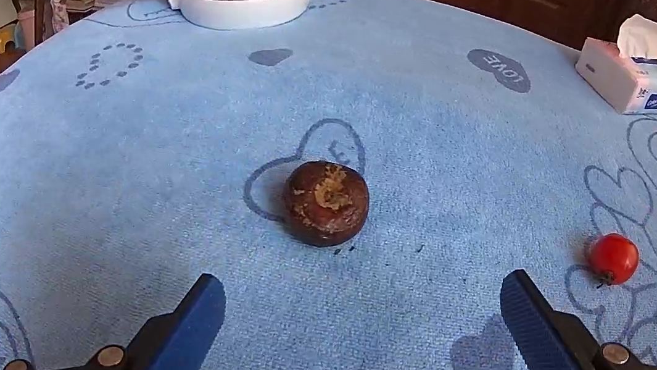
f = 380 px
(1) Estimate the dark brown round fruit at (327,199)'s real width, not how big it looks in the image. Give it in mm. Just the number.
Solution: 37
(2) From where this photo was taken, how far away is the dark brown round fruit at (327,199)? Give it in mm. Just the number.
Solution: 167
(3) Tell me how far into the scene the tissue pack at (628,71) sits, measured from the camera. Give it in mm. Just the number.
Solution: 316
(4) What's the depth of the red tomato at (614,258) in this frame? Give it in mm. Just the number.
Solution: 167
